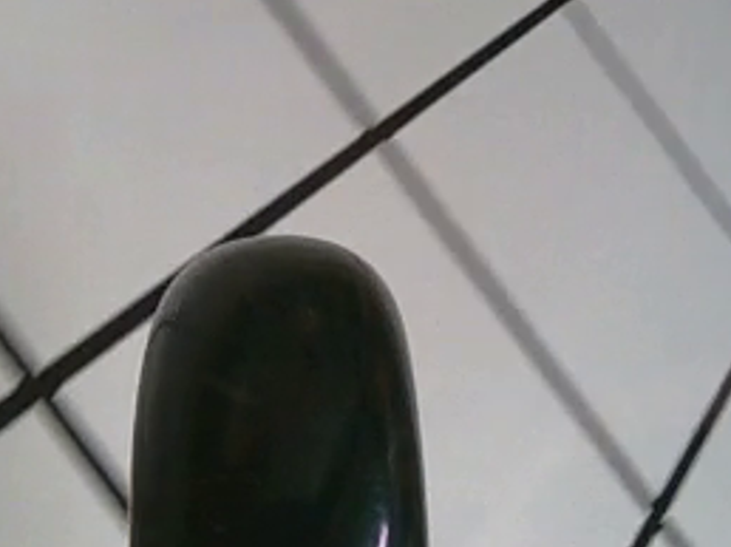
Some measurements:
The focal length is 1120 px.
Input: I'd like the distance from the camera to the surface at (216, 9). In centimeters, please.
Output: 22.1 cm
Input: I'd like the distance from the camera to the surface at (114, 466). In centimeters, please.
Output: 16.9 cm
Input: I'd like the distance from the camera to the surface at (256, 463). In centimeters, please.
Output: 7.0 cm
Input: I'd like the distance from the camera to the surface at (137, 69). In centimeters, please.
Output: 20.2 cm
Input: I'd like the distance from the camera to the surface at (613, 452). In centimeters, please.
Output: 24.7 cm
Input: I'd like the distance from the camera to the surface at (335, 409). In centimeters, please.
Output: 7.2 cm
